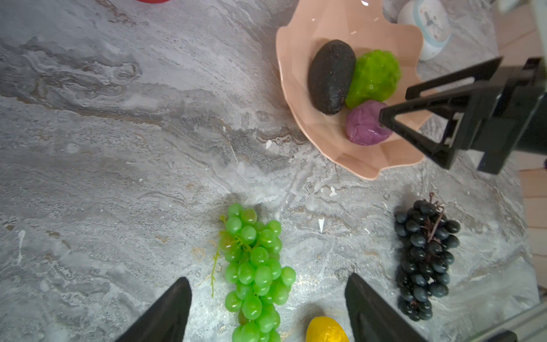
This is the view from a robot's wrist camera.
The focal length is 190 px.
Operator: If the image is revealed gradually from the bottom up, which of the dark avocado or the small purple ball at (365,132) appears first?
Robot: The small purple ball
Operator: To centre the small purple ball at (365,132) by trimming the frame, which side should I trim, left or right?
Robot: Left
Operator: With y measured downward from the top of the image, whose center has the lower y number, the bumpy lime-green ball at (377,74) or the small purple ball at (365,132)?
Robot: The bumpy lime-green ball
Operator: If the next step is grabbing the small purple ball at (365,132), which way, left or right in the camera image, should the gripper head?
Robot: Right
